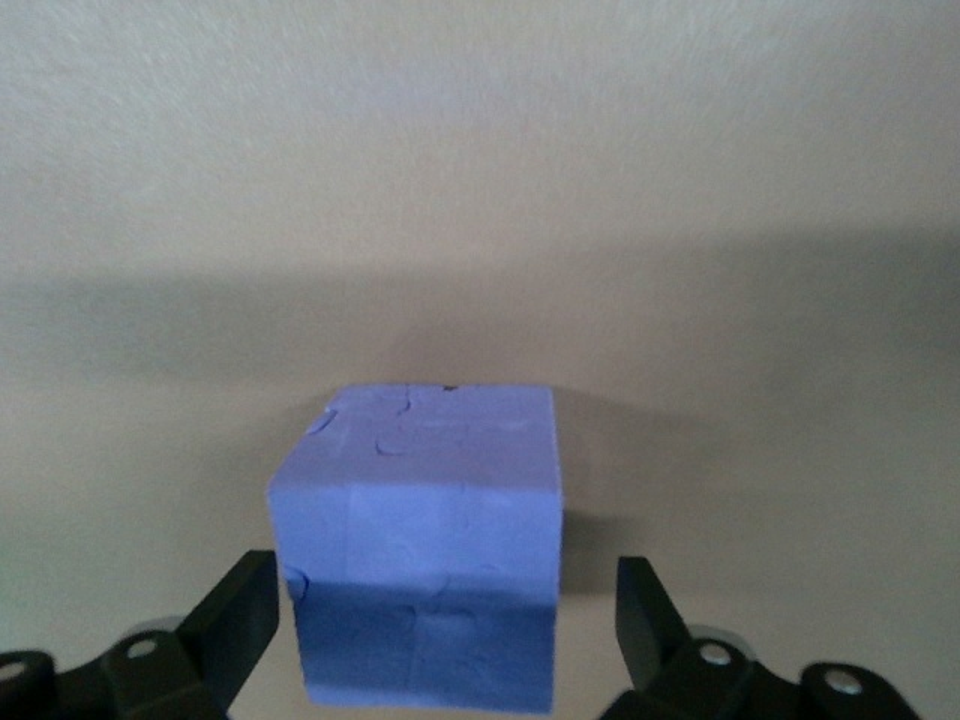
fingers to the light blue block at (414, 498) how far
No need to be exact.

6 cm

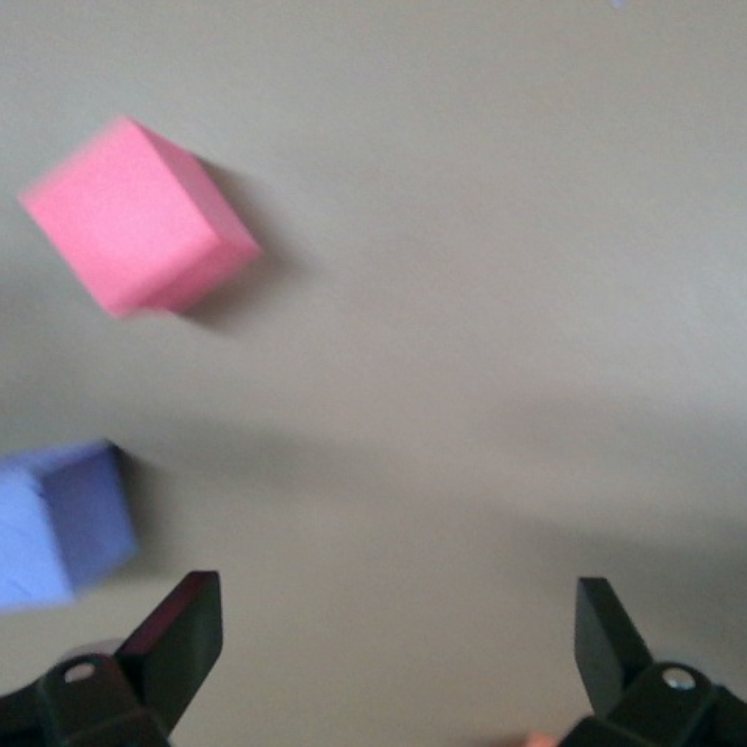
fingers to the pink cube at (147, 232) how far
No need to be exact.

19 cm

